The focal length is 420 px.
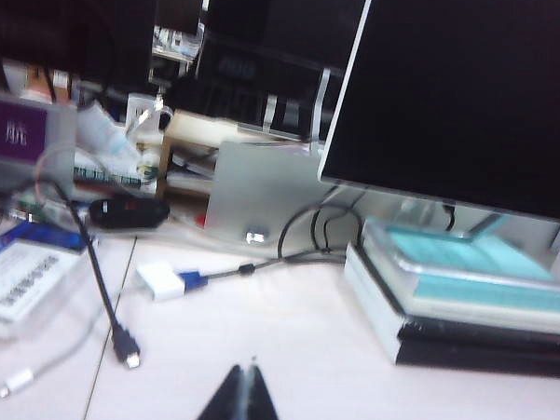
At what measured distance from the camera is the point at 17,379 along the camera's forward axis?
14.19 inches

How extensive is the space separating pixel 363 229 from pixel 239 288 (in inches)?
8.45

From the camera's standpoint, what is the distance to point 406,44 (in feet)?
1.521

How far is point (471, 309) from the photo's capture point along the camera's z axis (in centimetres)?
53.9

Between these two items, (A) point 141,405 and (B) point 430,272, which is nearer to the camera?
(A) point 141,405

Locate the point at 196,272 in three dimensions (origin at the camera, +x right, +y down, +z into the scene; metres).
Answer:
(-0.110, 0.082, 0.558)

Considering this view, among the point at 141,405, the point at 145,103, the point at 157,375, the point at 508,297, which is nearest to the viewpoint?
the point at 141,405

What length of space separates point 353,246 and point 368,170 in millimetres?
194

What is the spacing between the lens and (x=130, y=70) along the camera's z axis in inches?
26.32

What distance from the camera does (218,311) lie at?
516 mm

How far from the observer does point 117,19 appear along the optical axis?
2.089 ft

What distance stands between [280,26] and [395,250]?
438 millimetres

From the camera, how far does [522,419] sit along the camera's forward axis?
0.472 meters

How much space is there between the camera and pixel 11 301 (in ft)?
1.352

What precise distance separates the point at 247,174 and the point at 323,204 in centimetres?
12.9

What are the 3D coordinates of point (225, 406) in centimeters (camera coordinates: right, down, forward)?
(-1.0, 3.8, 8.1)

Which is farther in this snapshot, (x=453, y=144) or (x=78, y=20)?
(x=78, y=20)

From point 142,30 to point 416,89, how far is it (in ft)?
1.392

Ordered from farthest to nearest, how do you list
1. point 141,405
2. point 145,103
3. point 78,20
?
1. point 145,103
2. point 78,20
3. point 141,405

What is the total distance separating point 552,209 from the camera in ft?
1.898

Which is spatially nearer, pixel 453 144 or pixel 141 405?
pixel 141 405

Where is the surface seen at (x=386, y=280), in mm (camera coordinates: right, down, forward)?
(147, 98, 583)

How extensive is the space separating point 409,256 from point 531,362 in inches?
8.18
